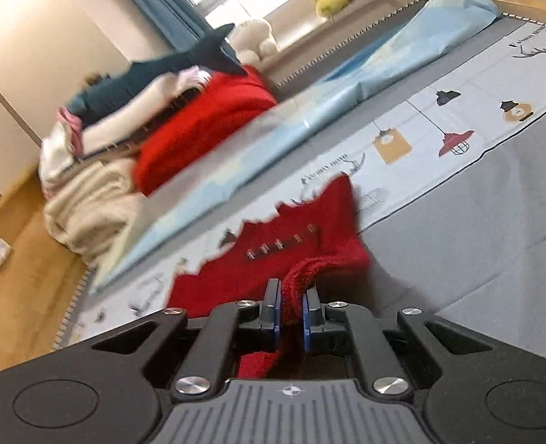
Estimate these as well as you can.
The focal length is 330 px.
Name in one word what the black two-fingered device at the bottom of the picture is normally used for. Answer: Grasping
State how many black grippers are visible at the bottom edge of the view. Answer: Just one
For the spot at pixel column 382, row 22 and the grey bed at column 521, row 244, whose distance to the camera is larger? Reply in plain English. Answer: the spot at pixel column 382, row 22
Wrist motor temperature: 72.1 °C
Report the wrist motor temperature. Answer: 72.1 °C
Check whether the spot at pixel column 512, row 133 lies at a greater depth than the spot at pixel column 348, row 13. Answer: no
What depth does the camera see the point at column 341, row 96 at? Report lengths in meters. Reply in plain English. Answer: Approximately 0.86 meters.
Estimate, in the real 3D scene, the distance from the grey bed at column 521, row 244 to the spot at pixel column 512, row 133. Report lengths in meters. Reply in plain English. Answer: ~0.22 meters
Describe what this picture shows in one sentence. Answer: A black gripper holds up a dark red cloth over a grey surface, with patterned fabric and more cloths or clothes behind it.
